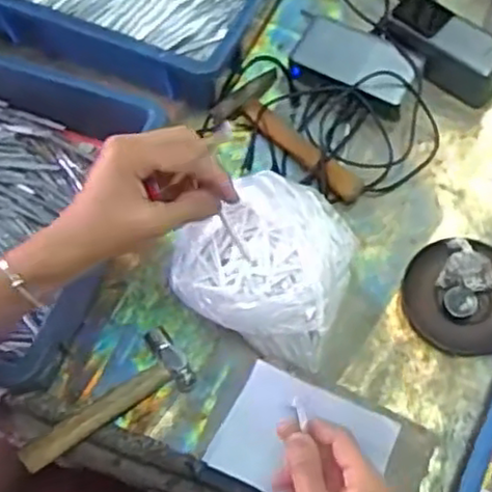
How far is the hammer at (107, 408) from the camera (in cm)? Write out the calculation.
Opposite edges: (19, 455), (189, 363)
True size parallel to the image plane ≈ 16.5 cm
Size in the image = √((189 - 19)² + (455 - 363)²) = 193 px
Focal length ≈ 700 px
Distance = focal length × true size / size in the image = 700 × 16.5 / 193 = 59.8 cm
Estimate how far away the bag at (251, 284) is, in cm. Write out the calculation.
Opposite edges: (175, 233), (345, 294)
True size parallel to the image plane ≈ 16.1 cm
Size in the image = √((345 - 175)² + (294 - 233)²) = 181 px
Distance = focal length × true size / size in the image = 700 × 16.1 / 181 = 62.3 cm
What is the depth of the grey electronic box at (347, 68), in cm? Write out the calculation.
Opposite edges: (301, 36), (411, 86)
True size parallel to the image plane ≈ 12.9 cm
Size in the image = √((411 - 301)² + (86 - 36)²) = 121 px
Distance = focal length × true size / size in the image = 700 × 12.9 / 121 = 74.6 cm
